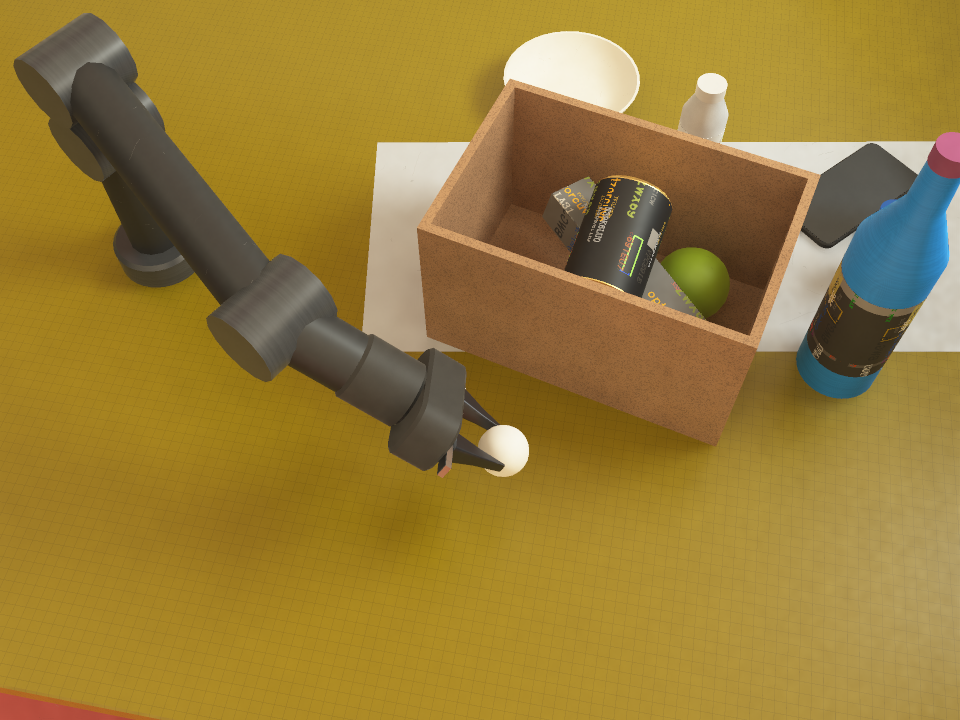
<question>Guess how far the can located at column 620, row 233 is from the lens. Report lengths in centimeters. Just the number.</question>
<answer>88.2</answer>
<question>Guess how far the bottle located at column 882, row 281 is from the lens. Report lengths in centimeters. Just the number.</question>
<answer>81.6</answer>
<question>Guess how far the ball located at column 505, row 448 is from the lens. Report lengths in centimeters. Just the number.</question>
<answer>81.2</answer>
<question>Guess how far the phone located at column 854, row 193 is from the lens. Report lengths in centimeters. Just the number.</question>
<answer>109.1</answer>
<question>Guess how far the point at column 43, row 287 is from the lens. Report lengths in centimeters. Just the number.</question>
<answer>104.2</answer>
